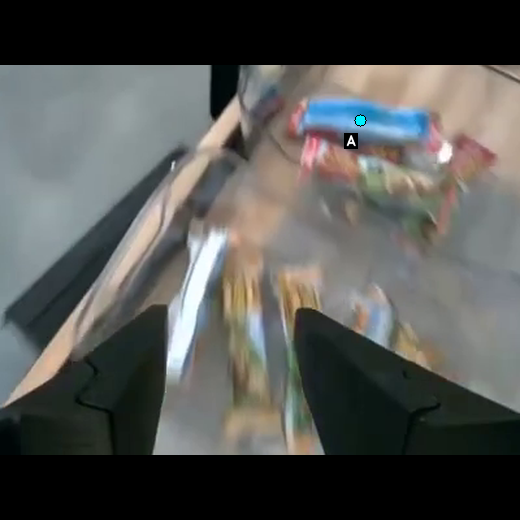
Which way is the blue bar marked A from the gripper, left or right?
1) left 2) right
2
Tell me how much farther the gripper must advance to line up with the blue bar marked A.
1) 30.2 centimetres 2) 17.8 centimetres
1
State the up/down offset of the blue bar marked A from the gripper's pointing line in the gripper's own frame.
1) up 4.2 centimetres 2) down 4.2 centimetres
1
